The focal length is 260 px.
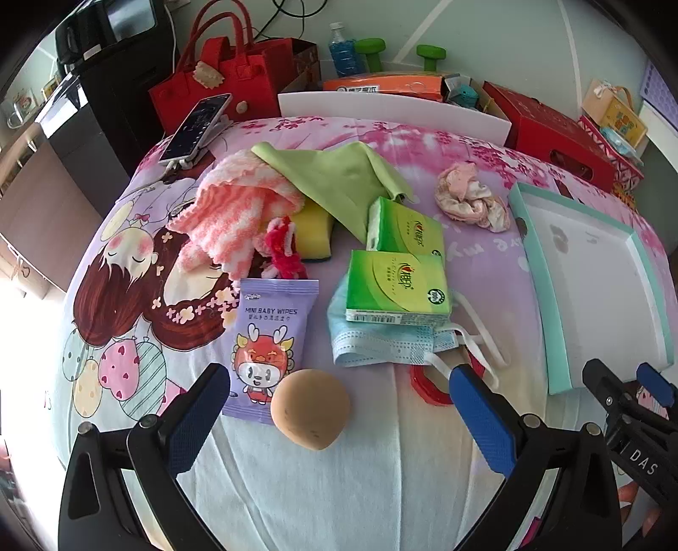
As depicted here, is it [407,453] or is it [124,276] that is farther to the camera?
[124,276]

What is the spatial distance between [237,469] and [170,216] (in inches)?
10.56

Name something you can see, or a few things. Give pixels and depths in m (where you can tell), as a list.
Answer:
- baby wipes pack (271,343): 0.168 m
- yellow sponge (314,233): 0.199 m
- blue face mask (382,343): 0.164 m
- crumpled pink scrunchie (473,197): 0.221 m
- red ring (428,388)
- green cloth (335,178): 0.197 m

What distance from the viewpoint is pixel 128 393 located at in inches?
6.56

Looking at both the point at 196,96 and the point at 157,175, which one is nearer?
the point at 157,175

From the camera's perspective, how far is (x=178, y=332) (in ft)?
0.64

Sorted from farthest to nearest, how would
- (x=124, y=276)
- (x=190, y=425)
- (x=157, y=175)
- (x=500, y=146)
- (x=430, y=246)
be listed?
(x=500, y=146)
(x=157, y=175)
(x=124, y=276)
(x=430, y=246)
(x=190, y=425)

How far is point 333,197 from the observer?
18.5 cm

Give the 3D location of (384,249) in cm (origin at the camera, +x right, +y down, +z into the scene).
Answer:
(3.3, -2.9, 17.8)

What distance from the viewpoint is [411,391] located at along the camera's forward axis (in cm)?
16.8

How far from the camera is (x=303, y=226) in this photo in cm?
20.1

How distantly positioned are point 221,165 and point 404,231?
0.488ft

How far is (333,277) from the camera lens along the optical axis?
0.21 m

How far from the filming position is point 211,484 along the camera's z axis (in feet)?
0.45

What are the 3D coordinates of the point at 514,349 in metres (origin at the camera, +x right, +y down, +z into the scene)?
(0.146, 0.048, 0.175)

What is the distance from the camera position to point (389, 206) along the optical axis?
0.613ft

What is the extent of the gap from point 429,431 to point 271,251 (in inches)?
6.64

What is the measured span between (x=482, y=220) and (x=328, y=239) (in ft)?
0.51
